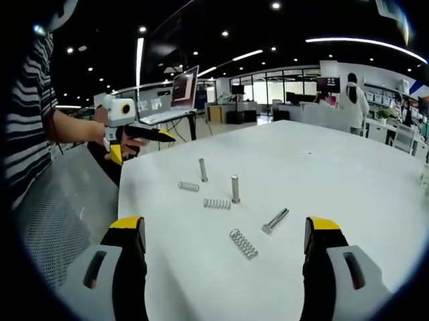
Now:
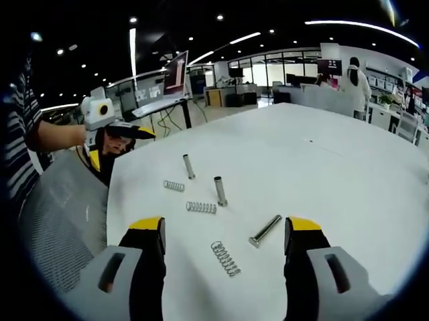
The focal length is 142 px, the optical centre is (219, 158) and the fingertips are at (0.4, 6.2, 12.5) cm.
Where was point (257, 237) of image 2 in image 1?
[269, 224]
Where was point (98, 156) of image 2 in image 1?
[120, 151]
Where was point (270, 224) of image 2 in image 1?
[279, 215]
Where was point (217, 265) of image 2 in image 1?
[236, 249]
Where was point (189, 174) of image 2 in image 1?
[202, 177]
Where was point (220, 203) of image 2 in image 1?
[233, 200]
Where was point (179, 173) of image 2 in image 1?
[192, 176]
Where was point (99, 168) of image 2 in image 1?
[121, 161]
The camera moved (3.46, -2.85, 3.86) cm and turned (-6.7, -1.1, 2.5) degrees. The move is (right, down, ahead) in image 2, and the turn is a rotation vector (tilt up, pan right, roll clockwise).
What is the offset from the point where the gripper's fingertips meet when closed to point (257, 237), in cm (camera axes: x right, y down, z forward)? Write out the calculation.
Match in image 1: (269, 224)
Lens distortion: significant, but it mostly cancels in the depth
With the camera's turn undone = (269, 224) rotated by (6.7, 1.1, -2.5) degrees = (272, 203)
Disparity in y = 203 - 237 = -34 px
Pixels from centre = 203 - 158 = 45 px
Depth = (focal length × move down - pixels from centre × move ahead) / disparity = (142 × (-2.85) - 45 × 3.86) / (-34) = (-404.7 - 173.7) / (-34) = -578.4 / (-34) = 17.0 cm
Right of the camera ≈ 5.1 cm
Down from the camera ≈ 10.9 cm
Offset = (right, down, depth) - fingertips = (5.1, 10.9, 17.0) - (0.4, 6.2, 12.5) = (4.7, 4.7, 4.5) cm
Would the fingertips close on that exact spot? no
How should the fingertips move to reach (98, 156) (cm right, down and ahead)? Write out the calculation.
Match in image 1: (120, 151)
Lens distortion: too large to triangulate
Depth by eye ≈ 20.8 cm
Right of the camera ≈ -24.3 cm
Down from the camera ≈ -0.3 cm
Offset = (right, down, depth) - fingertips = (-24.3, -0.3, 20.8) - (0.4, 6.2, 12.5) = (-24.7, -6.5, 8.3) cm
Would the fingertips close on that exact spot? no
